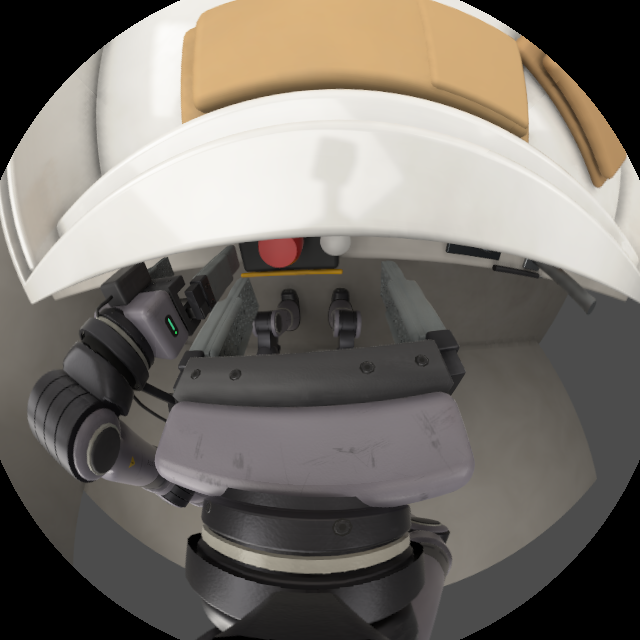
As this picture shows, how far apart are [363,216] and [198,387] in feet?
0.257

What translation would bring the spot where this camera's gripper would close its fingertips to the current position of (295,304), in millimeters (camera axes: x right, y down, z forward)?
(-132, -59, 998)

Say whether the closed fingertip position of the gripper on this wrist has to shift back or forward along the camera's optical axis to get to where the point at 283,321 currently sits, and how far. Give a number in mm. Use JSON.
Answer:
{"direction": "forward", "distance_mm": 753}

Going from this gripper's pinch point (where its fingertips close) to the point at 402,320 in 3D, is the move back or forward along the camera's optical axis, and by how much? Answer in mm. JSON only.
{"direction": "back", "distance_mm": 47}

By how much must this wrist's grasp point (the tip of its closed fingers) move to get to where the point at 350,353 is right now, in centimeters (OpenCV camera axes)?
(1.3, 3.7, -8.5)

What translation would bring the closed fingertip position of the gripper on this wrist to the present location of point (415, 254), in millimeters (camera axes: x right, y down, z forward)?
(150, -75, 139)

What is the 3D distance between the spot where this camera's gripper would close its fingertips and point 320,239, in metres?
0.108

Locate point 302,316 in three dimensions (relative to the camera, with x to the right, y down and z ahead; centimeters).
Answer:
(-11.0, -2.2, 131.8)

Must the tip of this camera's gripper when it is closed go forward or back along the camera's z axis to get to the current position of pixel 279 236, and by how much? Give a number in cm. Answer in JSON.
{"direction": "back", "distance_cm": 8.6}

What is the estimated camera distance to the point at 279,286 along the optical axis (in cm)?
118.3

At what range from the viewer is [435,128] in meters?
0.085

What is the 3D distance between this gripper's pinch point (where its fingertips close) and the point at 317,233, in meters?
0.088

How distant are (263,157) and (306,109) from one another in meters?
0.097

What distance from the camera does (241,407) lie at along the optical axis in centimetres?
5.7

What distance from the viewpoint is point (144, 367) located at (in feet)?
0.362

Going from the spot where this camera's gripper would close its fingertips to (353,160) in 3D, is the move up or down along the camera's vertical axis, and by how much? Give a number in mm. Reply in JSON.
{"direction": "up", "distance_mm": 19}

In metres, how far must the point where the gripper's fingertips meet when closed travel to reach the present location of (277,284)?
1.066

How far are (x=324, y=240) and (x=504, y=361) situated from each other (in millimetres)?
1874

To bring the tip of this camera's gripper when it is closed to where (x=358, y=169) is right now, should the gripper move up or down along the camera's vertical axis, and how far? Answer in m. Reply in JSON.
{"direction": "up", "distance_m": 0.017}

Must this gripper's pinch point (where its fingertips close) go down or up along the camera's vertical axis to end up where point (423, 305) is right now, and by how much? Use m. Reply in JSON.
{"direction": "down", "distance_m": 0.019}
